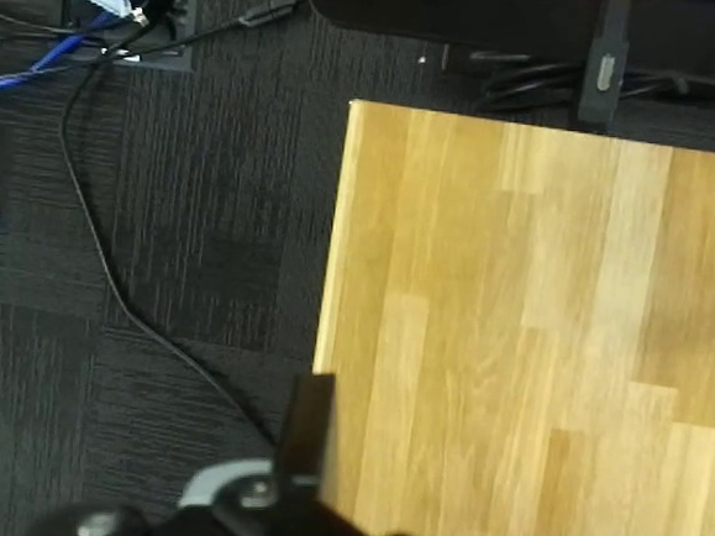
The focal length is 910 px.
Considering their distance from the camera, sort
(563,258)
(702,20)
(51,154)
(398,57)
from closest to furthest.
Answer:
(702,20) < (563,258) < (398,57) < (51,154)

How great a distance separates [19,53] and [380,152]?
1.058 m

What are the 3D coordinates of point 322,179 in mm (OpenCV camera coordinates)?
(-49, -127, 1321)

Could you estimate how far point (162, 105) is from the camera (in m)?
1.368

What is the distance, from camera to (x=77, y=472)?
1444 mm

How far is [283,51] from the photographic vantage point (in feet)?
4.327

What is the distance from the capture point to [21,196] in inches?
56.27

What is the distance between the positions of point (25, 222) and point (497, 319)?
3.555 ft

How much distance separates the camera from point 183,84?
135.8cm

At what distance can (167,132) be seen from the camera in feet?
4.496

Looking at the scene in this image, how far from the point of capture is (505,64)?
0.558m

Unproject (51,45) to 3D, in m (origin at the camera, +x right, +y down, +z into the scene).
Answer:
(-0.457, -0.334, 1.407)

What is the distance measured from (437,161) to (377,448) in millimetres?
178

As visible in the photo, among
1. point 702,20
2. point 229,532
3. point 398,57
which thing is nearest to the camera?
point 229,532

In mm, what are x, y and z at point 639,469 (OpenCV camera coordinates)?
(164, 118, 513)

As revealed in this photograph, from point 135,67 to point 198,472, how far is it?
616 millimetres

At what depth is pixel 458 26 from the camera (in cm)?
50.7

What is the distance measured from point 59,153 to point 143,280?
9.04 inches

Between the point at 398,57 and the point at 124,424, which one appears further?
the point at 124,424

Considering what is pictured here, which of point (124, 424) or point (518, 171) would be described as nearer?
point (518, 171)

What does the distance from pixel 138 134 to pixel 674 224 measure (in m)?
1.030

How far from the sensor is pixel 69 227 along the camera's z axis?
1416 millimetres

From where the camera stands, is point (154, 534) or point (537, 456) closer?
point (154, 534)
